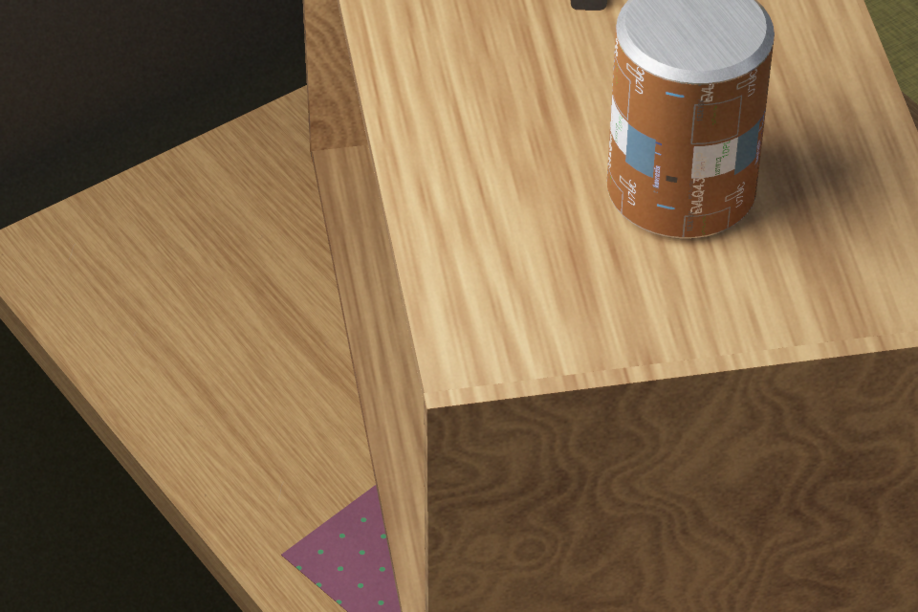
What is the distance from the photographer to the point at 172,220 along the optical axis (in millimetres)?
1784

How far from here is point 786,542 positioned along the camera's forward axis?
1416 millimetres

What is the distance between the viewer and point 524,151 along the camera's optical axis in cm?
141.0

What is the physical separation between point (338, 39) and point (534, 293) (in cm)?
44.8

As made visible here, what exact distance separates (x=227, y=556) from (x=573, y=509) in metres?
0.304

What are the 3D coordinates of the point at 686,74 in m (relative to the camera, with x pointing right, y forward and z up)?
(0.104, 1.289, 0.107)

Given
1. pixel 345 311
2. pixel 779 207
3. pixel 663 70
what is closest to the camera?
pixel 663 70

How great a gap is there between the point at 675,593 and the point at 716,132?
256mm

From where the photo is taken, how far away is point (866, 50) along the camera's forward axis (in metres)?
1.463

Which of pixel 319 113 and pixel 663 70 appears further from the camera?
pixel 319 113

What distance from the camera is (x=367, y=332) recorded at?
1705mm

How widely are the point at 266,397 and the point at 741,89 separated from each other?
481 mm

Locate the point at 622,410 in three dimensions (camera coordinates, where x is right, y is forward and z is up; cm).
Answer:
(7.7, 131.8, -4.9)

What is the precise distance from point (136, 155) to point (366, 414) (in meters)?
0.310

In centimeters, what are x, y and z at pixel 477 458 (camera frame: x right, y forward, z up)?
(0.9, 132.5, -7.2)

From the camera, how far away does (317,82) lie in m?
1.771

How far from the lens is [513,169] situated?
1401 millimetres

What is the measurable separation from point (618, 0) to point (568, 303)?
222 millimetres

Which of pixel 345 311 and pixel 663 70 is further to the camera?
pixel 345 311

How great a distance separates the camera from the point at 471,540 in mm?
1370

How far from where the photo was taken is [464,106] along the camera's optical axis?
1.433 m

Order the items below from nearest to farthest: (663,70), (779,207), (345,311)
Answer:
(663,70)
(779,207)
(345,311)

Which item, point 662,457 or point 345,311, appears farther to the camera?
point 345,311
